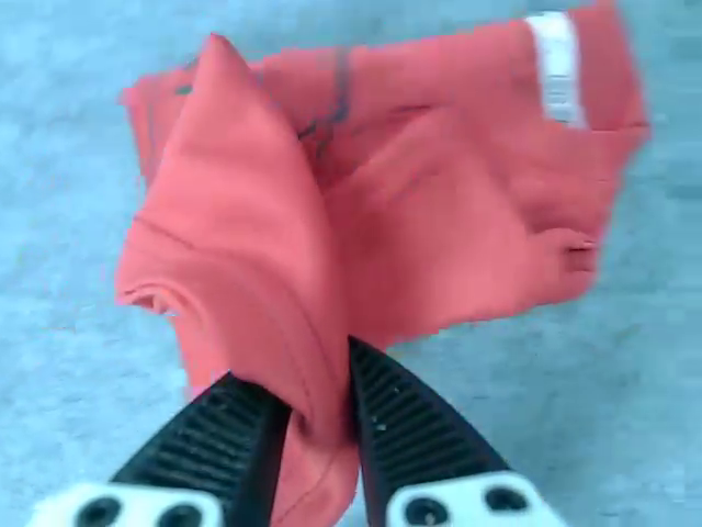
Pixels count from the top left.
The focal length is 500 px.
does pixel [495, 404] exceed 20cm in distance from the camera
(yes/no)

yes

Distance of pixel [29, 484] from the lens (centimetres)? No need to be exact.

27cm

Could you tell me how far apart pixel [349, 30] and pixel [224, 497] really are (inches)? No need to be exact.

7in

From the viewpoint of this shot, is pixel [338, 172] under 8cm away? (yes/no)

no

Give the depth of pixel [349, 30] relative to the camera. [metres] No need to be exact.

0.20m

